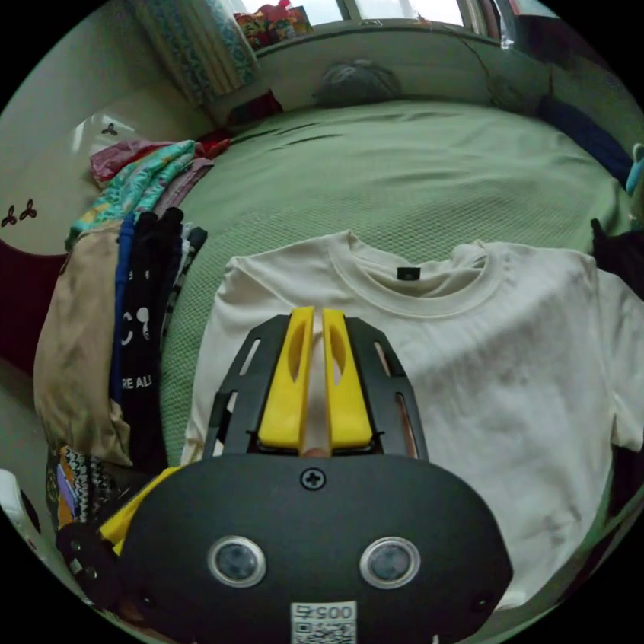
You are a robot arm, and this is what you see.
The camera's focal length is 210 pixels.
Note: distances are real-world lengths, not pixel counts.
Operator: Pixel x=233, y=258 to pixel x=180, y=370, how far?
Robot: Pixel x=180, y=370 lies at a distance from pixel x=233, y=258 of about 155 millimeters.
Operator: Depth of pixel x=310, y=244 from the viewer?
Robot: Pixel x=310, y=244 appears at a camera distance of 237 millimeters.
Operator: What is the distance between the camera and pixel x=233, y=258?
Robot: Relative to the camera, pixel x=233, y=258 sits at a depth of 244 millimeters.
Operator: Looking at this photo, would you say pixel x=226, y=196 is nearer to the camera than pixel x=152, y=262? Yes or no?
Robot: No
